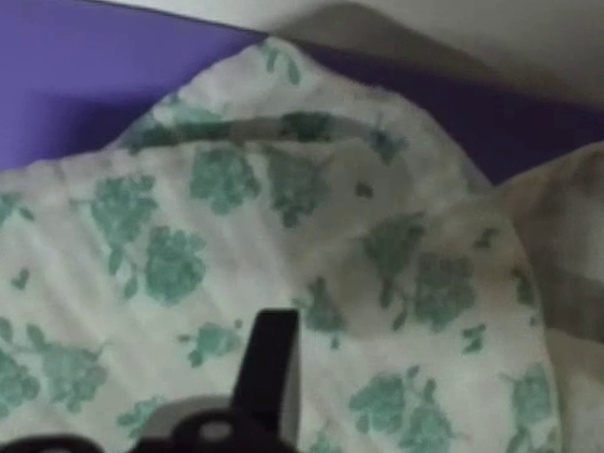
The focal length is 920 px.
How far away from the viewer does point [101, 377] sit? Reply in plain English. About 7.3 inches from the camera.
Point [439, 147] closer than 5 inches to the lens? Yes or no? No.
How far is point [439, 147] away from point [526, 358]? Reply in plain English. Close to 1.8 inches.
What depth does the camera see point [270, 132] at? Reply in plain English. 7.4 inches or so.
